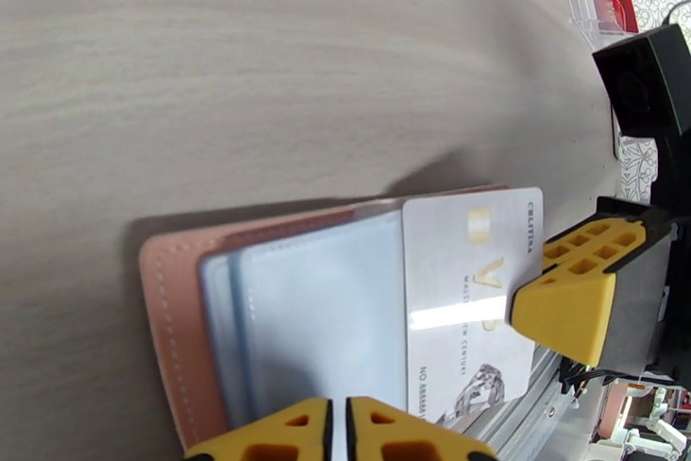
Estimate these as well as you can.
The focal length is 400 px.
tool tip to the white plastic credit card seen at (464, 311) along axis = 3.9 centimeters
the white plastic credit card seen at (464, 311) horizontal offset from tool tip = Right: 4.4 centimeters
